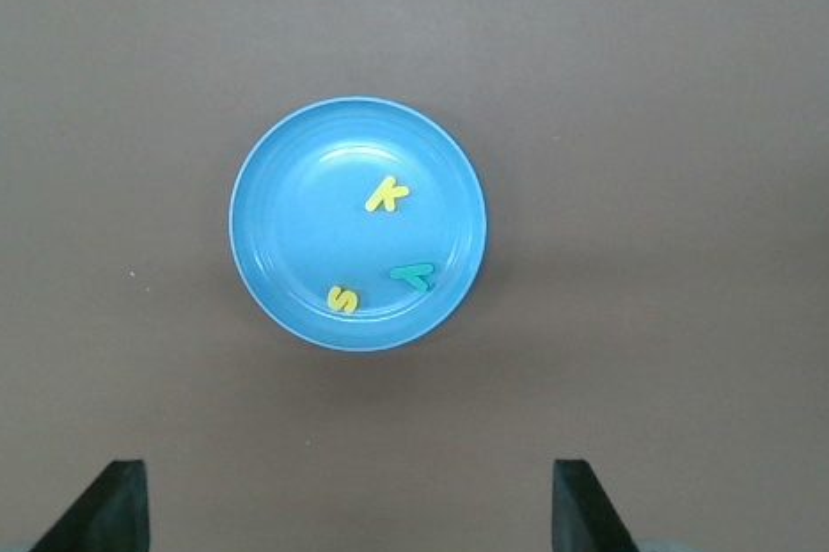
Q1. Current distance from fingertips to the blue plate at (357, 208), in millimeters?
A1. 386 millimeters

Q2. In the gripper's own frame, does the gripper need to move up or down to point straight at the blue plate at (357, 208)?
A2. up

